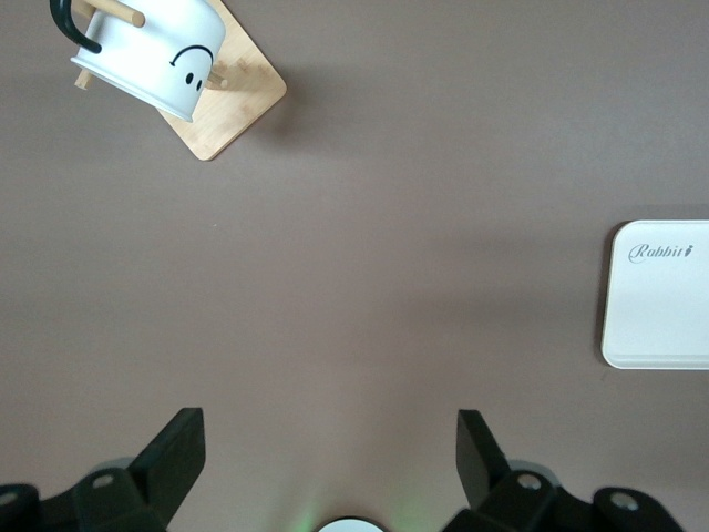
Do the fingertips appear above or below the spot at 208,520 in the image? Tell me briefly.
The fingertips appear above the spot at 208,520 in the image.
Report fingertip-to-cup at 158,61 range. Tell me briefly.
Close to 0.301 m.
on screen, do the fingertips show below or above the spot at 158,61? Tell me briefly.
In the frame, the fingertips are below the spot at 158,61.
